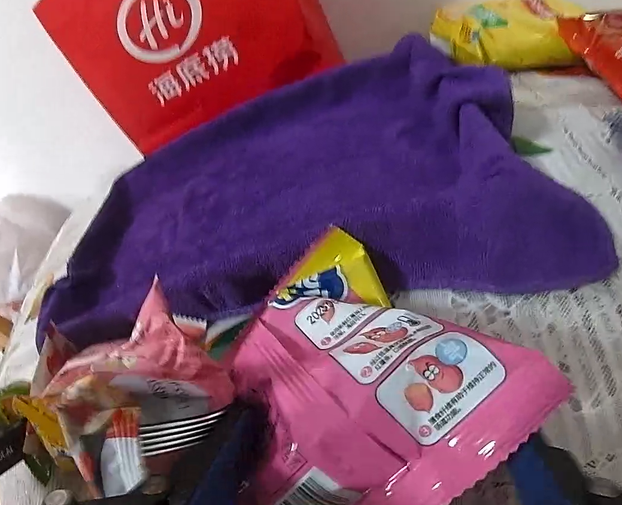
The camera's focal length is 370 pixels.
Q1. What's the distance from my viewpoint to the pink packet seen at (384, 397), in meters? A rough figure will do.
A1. I'd say 0.08 m.

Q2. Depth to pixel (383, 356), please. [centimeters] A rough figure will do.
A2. Maybe 9 cm.

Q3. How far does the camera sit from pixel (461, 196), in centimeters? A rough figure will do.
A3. Maybe 13 cm.

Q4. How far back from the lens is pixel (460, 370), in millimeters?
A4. It's about 78 mm away.

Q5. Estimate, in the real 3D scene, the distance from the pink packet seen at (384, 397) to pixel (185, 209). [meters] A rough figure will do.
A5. About 0.26 m.

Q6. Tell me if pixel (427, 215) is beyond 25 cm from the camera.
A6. No.

